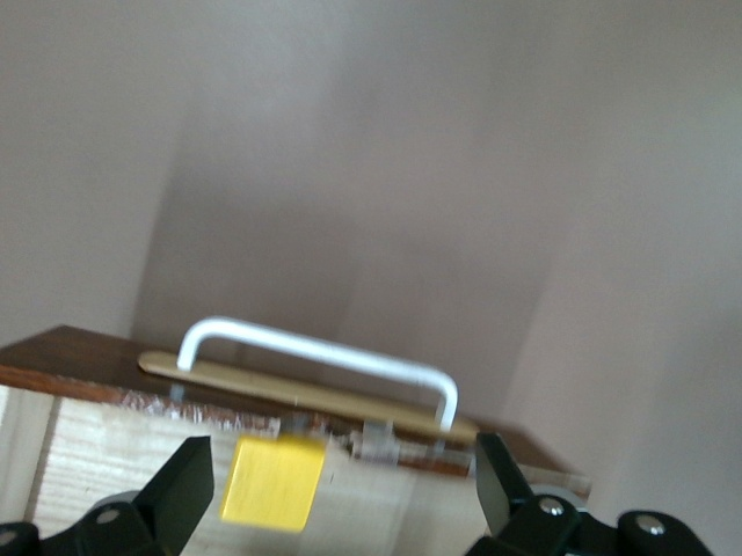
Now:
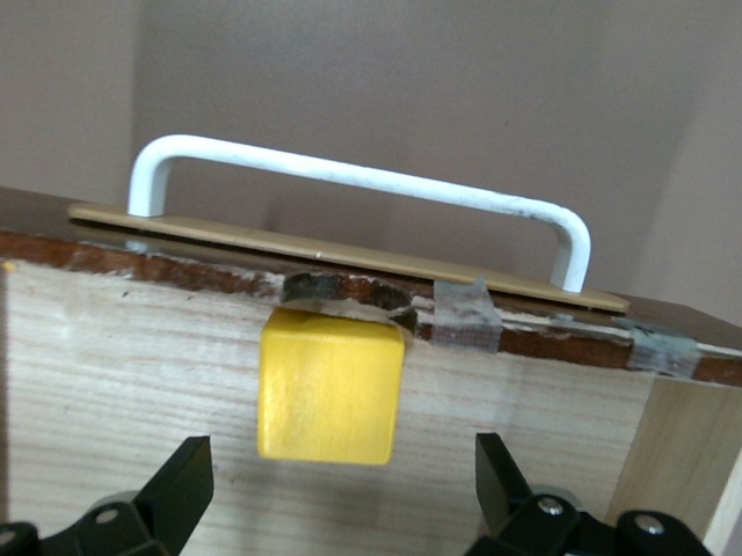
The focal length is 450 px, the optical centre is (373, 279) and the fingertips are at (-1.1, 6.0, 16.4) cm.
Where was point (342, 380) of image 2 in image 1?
[283, 473]
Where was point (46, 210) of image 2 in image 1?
[128, 363]
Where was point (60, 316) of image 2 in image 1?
[98, 421]
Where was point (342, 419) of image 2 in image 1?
[279, 498]
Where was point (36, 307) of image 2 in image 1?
[81, 413]
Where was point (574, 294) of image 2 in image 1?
[446, 430]
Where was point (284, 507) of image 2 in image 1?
out of view
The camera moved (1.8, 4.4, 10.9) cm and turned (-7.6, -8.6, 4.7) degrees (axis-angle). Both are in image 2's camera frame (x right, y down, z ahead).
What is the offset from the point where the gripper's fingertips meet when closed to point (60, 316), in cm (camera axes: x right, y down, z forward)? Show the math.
Same point in image 1: (98, 421)
Lens distortion: small
With the camera's turn undone = (98, 421) rotated by (7.6, 8.6, -4.7) degrees = (199, 367)
Disparity in x = 199 − 60 = 139 px
Pixels from centre = 199 − 373 = -174 px
Depth = (focal length × move right − pixels from centre × move ahead) ÷ disparity = (450 × 1.8 − (-174) × 10.9) ÷ 139 = (810 − (-1896.6)) ÷ 139 = 2706.6 ÷ 139 = 19.5 cm
Right of the camera = (x − centre x) × depth ÷ focal length = (60 − 373) × 19.5 ÷ 450 = -13.6 cm
Down from the camera = (y − centre y) × depth ÷ focal length = (316 − 279) × 19.5 ÷ 450 = 1.6 cm
From the fingertips = (right, down, depth) − fingertips = (-13.6, 1.6, 19.5) − (-1.1, 6.0, 16.4) = (-12.5, -4.4, 3.1) cm
If I closed now, would that point be between the fingertips? no
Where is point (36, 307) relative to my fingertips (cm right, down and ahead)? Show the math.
Same point in image 1: (81, 413)
Lens distortion: small
With the camera's turn undone = (81, 413) rotated by (7.6, 8.6, -4.7) degrees = (184, 361)
Disparity in x = 184 − 36 = 148 px
Pixels from centre = 184 − 373 = -189 px
Depth = (focal length × move right − pixels from centre × move ahead) ÷ disparity = (450 × 1.8 − (-189) × 10.9) ÷ 148 = (810 − (-2060.1)) ÷ 148 = 2870.1 ÷ 148 = 19.4 cm
Right of the camera ≈ -14.7 cm
Down from the camera ≈ 1.2 cm
From the fingertips = (right, down, depth) − fingertips = (-14.7, 1.2, 19.4) − (-1.1, 6.0, 16.4) = (-13.6, -4.8, 3.0) cm
If I closed now, would that point be between the fingertips? no
